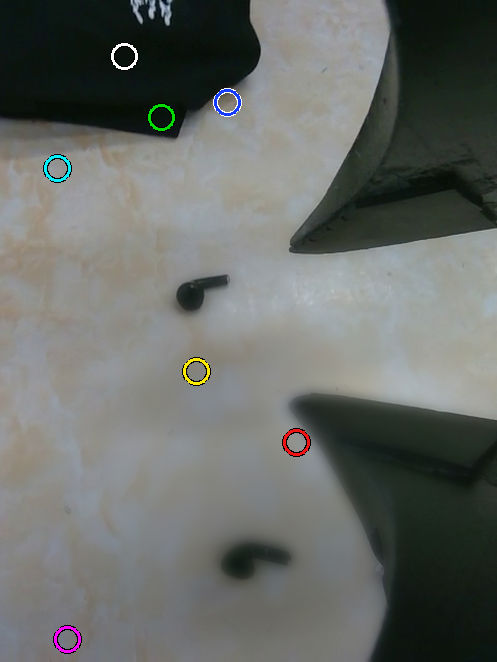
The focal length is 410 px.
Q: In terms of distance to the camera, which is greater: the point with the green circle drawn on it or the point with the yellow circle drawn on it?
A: The point with the green circle drawn on it.
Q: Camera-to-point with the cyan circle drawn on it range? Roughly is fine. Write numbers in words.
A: Twenty-six centimetres.
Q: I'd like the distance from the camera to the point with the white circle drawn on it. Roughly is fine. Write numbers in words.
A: Twenty-four centimetres.
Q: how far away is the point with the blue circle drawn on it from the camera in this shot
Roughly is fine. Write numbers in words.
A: Twenty-nine centimetres.
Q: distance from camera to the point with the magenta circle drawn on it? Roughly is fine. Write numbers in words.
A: Seventeen centimetres.
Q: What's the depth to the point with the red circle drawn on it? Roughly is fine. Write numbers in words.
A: Twenty-one centimetres.
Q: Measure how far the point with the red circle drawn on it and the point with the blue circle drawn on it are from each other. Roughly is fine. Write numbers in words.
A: Twenty-four centimetres.
